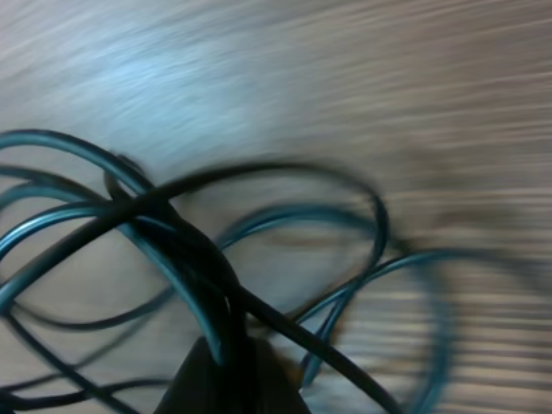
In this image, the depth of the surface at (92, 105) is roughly 19.9 centimetres.
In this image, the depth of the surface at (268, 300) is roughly 17.6 centimetres.
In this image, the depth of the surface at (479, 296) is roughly 14.4 centimetres.
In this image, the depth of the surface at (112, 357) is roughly 21.6 centimetres.
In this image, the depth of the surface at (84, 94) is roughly 20.0 centimetres.
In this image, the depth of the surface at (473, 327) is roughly 14.7 centimetres.
